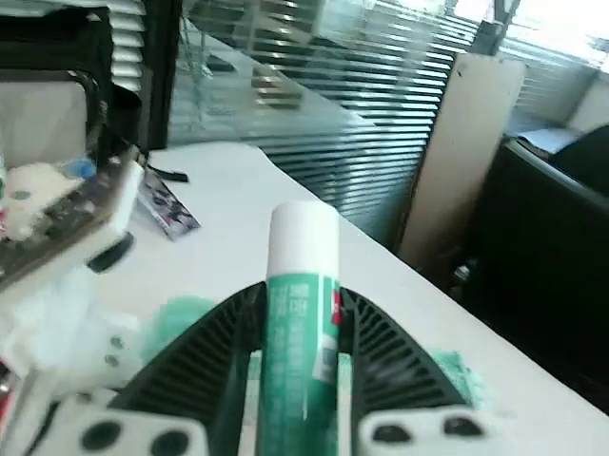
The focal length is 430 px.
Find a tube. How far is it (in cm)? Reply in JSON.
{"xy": [302, 313], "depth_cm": 12.3}
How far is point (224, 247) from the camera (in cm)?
51.5
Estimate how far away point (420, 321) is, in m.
0.488
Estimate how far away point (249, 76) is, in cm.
82.4
